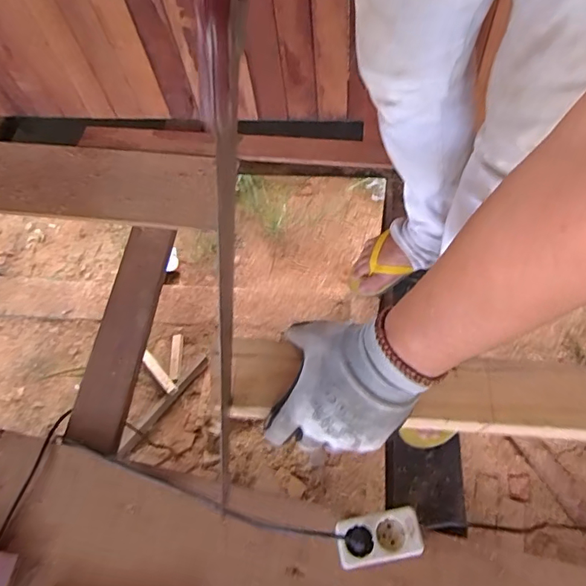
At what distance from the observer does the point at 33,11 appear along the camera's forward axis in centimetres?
87.9

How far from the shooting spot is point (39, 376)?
1814mm

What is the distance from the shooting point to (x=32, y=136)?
123.6cm

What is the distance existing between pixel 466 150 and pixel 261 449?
122.1 cm

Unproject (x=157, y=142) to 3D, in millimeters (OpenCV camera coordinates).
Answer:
(-304, -343, 1066)

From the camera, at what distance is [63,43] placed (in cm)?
93.0

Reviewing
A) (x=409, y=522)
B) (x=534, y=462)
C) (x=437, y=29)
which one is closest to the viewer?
(x=437, y=29)

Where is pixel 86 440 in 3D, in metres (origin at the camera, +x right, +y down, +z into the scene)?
(-0.323, 0.229, 0.788)

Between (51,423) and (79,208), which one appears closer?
(79,208)

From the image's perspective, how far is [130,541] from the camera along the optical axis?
70.5 centimetres

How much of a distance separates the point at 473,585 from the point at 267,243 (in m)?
1.442

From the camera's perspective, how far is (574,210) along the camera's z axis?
0.219m

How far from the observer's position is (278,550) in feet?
2.228

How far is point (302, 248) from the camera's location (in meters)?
1.938

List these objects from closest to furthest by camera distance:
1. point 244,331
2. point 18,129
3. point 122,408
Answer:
point 122,408 < point 18,129 < point 244,331

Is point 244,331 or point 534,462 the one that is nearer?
point 534,462

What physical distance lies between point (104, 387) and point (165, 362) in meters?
0.919

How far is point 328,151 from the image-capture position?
101.2cm

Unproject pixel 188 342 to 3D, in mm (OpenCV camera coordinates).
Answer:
(-375, 171, 1762)

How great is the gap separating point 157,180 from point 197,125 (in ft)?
0.583

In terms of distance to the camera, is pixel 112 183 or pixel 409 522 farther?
pixel 112 183

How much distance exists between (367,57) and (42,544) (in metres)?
0.776

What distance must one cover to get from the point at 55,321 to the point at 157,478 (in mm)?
1368
